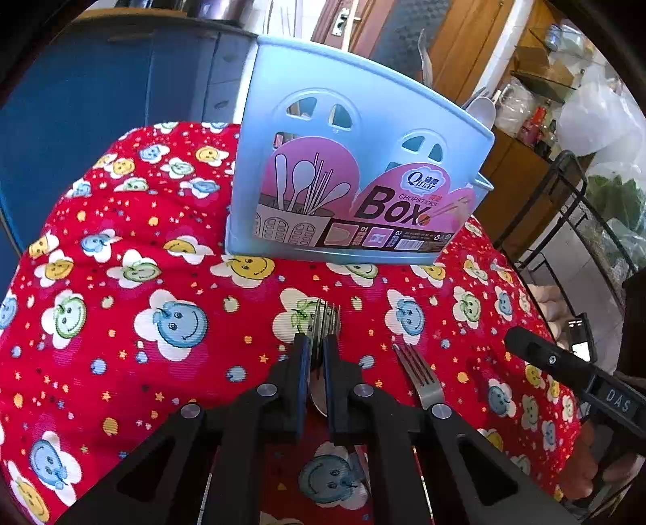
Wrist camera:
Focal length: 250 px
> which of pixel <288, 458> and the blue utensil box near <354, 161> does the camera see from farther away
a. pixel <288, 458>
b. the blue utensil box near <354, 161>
b. the blue utensil box near <354, 161>
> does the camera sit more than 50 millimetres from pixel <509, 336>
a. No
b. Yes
b. Yes
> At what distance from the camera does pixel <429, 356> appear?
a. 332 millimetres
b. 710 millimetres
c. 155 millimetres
c. 155 millimetres
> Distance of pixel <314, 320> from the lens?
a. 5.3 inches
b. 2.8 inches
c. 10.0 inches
a. 5.3 inches
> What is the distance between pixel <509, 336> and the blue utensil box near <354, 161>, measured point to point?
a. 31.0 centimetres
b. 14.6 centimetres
b. 14.6 centimetres
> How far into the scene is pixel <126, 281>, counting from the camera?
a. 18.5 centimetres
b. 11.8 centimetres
b. 11.8 centimetres
